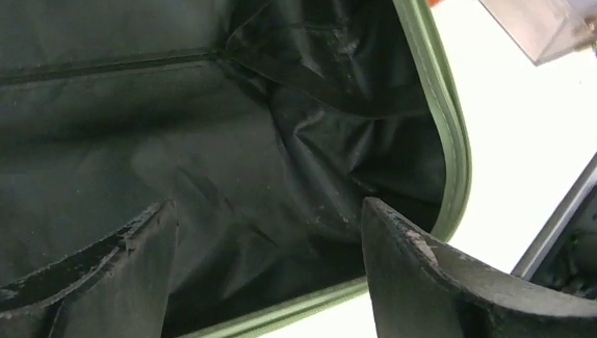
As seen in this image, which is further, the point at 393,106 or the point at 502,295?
the point at 393,106

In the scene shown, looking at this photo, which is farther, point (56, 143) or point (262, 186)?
point (262, 186)

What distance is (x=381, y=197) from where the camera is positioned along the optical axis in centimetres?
38.4

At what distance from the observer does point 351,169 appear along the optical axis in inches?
15.40

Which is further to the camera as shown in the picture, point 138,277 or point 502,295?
point 138,277

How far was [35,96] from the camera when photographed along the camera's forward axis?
0.314 meters

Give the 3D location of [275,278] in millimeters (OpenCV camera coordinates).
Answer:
(-18, 81, 337)

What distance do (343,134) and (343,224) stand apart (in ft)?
0.246

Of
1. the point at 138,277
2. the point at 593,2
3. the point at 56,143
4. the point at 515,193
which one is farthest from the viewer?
the point at 593,2

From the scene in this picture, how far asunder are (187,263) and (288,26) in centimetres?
20.3

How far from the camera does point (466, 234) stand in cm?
46.2

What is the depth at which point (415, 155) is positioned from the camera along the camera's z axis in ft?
1.161

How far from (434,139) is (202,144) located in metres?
0.176

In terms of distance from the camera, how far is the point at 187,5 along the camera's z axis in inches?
14.33

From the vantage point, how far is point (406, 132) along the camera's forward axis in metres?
0.362

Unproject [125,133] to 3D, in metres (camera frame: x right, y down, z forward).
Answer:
(-0.127, -0.026, 0.322)

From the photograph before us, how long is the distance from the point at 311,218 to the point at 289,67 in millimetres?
123

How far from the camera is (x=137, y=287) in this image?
103 millimetres

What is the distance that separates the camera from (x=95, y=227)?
302 mm

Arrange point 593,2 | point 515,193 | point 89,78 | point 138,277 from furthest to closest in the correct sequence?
1. point 593,2
2. point 515,193
3. point 89,78
4. point 138,277

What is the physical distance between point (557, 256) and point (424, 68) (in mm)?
300

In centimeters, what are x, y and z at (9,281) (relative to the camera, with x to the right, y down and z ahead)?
(-18.8, 7.3, 28.2)

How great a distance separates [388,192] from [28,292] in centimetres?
32.3
